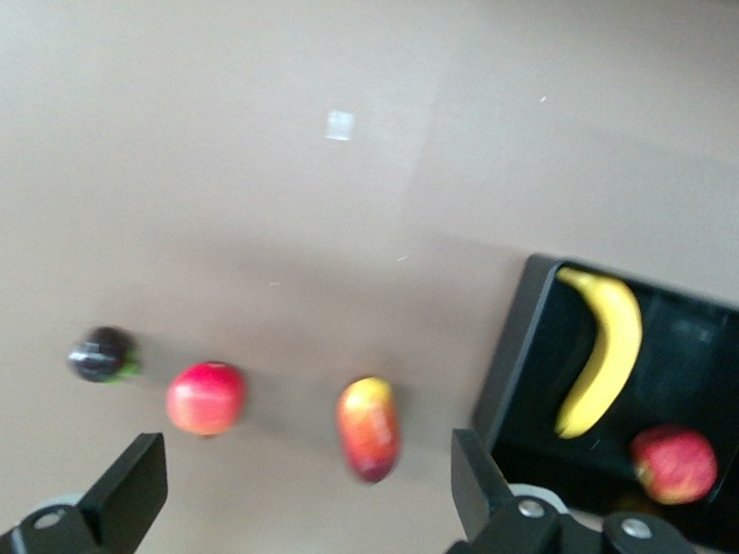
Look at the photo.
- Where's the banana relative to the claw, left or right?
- That's right.
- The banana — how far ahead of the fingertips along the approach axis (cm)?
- Approximately 33.5 cm.
